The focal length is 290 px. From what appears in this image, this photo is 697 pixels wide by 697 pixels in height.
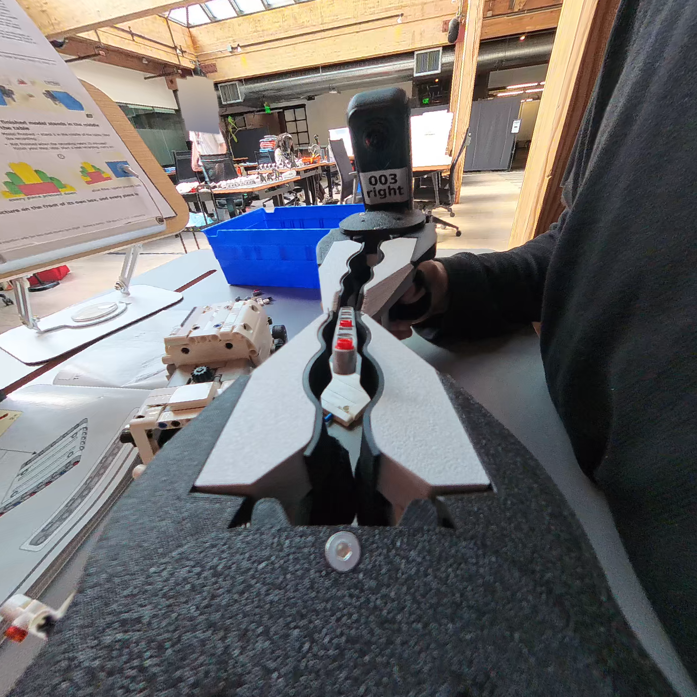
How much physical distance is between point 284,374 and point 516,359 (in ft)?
0.979

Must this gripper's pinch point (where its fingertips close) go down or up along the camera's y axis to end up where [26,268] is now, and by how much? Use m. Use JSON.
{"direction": "up", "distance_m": 0.076}

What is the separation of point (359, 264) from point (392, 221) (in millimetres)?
54

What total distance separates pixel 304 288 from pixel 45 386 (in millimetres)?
353

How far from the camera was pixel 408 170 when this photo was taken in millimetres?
233

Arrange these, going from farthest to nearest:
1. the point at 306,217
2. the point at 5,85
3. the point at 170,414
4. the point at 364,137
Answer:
the point at 306,217 > the point at 5,85 > the point at 364,137 > the point at 170,414

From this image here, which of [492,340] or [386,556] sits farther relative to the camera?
[492,340]

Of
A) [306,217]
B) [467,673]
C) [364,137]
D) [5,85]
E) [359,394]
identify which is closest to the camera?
[467,673]

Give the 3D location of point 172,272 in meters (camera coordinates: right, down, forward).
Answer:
(-0.389, -0.167, 0.646)

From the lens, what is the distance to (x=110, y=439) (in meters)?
0.250

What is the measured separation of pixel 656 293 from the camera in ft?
0.449

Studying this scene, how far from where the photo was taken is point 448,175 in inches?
120.79

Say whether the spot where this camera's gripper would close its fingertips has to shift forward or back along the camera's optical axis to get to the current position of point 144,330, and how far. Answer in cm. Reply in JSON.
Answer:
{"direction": "forward", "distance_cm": 27.0}

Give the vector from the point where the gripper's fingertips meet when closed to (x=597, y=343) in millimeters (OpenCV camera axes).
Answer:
(148, 11, 21)

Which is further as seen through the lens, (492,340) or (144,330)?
(144,330)

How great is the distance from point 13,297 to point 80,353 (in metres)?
3.695

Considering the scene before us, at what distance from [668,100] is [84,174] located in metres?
0.579

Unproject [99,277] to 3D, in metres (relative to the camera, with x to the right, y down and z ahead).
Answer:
(-2.593, -0.735, 3.043)

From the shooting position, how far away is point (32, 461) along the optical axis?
24.0 centimetres

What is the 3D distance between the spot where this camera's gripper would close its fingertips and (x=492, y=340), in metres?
0.258

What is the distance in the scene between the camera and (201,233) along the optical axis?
383.6 centimetres

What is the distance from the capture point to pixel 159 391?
20.0cm

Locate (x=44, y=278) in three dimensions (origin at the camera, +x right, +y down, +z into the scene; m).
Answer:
(-3.120, -0.713, 3.001)

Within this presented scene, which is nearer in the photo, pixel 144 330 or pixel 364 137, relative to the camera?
pixel 364 137

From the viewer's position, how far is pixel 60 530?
19.5 cm

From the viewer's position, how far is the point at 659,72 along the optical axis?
14.1cm

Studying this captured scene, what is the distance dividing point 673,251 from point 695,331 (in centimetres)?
3.8
